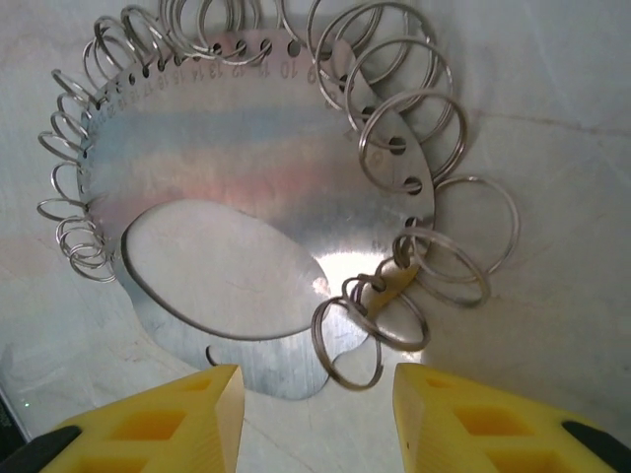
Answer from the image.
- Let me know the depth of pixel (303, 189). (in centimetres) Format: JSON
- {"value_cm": 10.9}
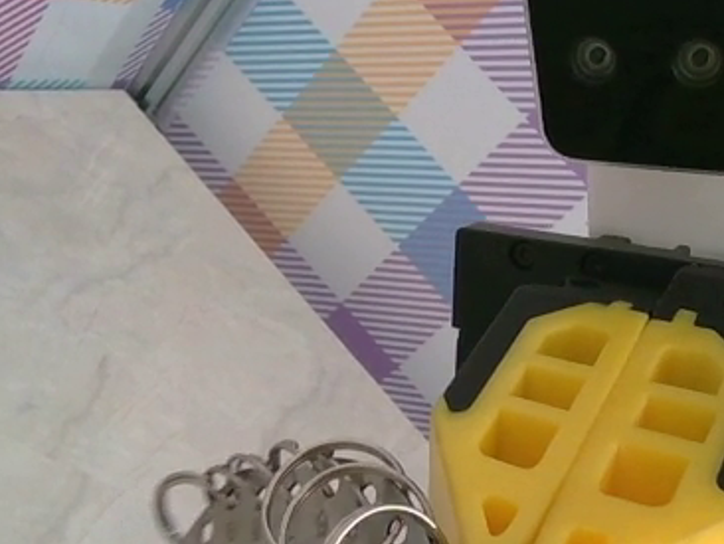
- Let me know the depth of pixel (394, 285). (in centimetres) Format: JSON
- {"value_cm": 78.4}
